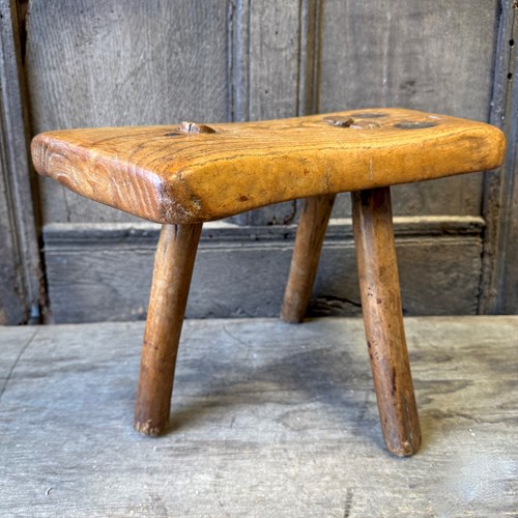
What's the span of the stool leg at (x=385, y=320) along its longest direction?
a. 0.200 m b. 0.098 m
a.
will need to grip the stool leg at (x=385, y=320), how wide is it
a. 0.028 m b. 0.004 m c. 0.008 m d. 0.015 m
a.
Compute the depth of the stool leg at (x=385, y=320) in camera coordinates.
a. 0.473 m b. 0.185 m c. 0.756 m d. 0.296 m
c.
